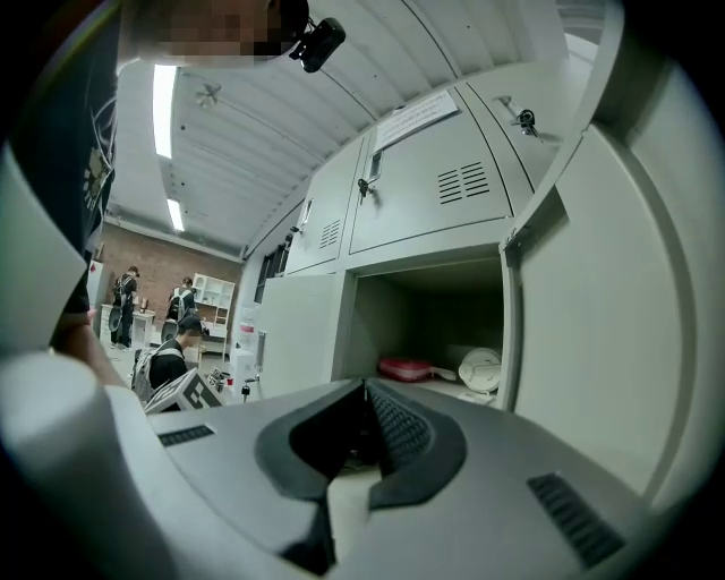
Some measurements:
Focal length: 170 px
Could you figure out which of the point at (330,259) and the point at (224,284) is farther away?
[A] the point at (330,259) [B] the point at (224,284)

[B] the point at (224,284)

Give me the depth of the point at (457,218).
[A] 0.3 ft [B] 1.1 ft [C] 0.6 ft [D] 2.1 ft

[C] 0.6 ft

How far apart, point to point, are the point at (457,218) and the point at (280,150)?
[A] 3.8 ft [B] 7.0 ft

[B] 7.0 ft

Could you estimate how far the point at (232,271) is from the camera?
[A] 7.8 ft [B] 12.8 ft

[B] 12.8 ft

How far would I have to move to get from the point at (232,271) to the point at (214,249) in a straight line?
[A] 2.4 ft [B] 1.2 ft

[A] 2.4 ft

What's the depth to the point at (214,249)?
[A] 19.3 ft [B] 11.5 ft [C] 6.9 ft [D] 32.4 ft

[B] 11.5 ft

